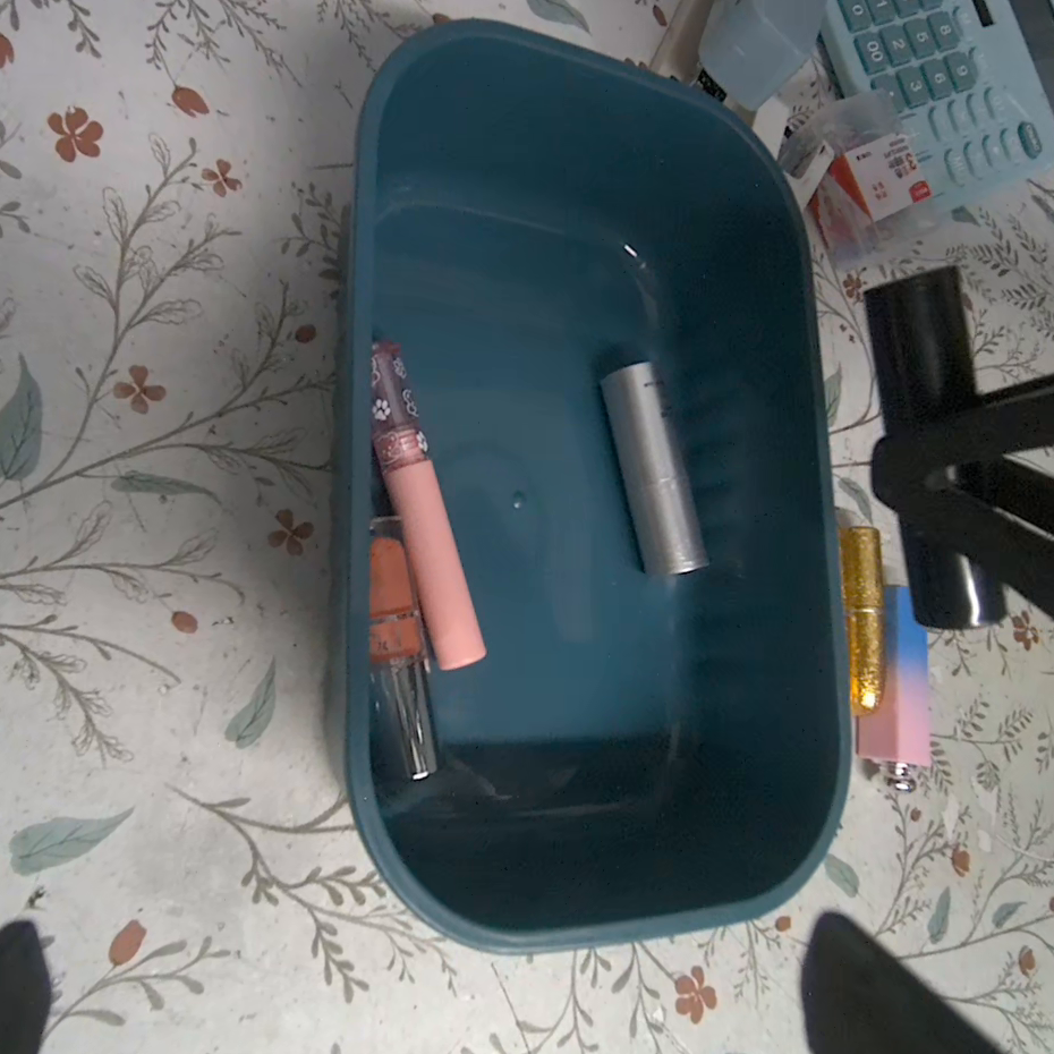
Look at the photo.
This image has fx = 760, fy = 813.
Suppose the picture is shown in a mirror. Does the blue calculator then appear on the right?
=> no
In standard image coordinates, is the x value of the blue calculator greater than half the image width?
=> yes
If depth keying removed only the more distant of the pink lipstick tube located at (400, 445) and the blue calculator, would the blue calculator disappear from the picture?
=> yes
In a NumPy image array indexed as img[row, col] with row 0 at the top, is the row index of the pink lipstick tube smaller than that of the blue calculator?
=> no
